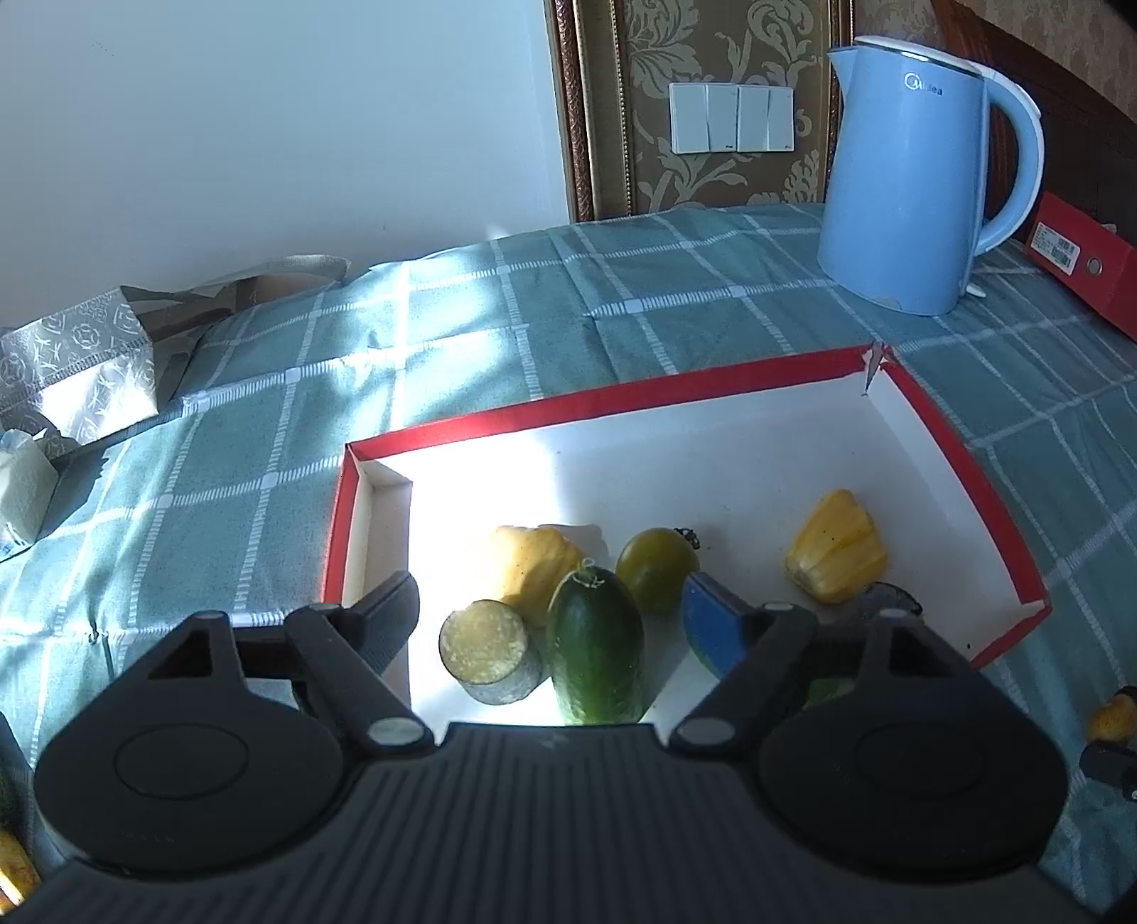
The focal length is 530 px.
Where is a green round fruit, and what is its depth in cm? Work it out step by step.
Pixel: (657, 559)
Edges: (656, 528), (659, 614)
Size in pixels = √((659 − 656)² + (614 − 528)²) = 86 px
Actual size ≈ 3.5 cm
Depth = focal length × actual size / size in pixels = 530 × 3.5 / 86 = 21.6 cm
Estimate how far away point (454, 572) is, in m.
0.242
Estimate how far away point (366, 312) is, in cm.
43.5
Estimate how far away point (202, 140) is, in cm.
43.7
